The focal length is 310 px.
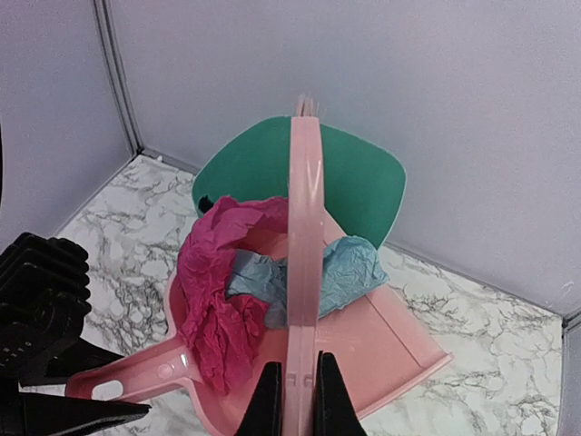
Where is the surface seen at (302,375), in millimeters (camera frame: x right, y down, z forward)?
(6, 45, 80)

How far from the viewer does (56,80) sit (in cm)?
49.3

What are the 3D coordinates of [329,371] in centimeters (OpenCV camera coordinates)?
(1.3, 4.4, 8.1)

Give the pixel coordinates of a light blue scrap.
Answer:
[356, 269]

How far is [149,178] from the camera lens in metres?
0.694

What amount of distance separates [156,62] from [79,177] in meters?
0.339

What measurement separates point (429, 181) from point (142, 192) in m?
0.595

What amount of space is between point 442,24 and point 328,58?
17.6cm

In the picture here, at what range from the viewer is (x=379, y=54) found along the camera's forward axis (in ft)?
1.252

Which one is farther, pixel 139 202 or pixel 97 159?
pixel 97 159

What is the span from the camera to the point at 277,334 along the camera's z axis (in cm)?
15.2

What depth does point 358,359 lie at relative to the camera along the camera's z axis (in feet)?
0.484

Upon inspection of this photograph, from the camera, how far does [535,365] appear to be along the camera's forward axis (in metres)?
0.422

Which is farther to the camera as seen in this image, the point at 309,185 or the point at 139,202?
the point at 139,202

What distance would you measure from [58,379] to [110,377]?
3.7 cm

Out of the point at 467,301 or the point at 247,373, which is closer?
the point at 247,373

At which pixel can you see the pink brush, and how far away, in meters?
(305,236), 0.084 meters

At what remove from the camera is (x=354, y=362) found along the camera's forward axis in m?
0.147

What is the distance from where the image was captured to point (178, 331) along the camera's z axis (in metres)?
0.158
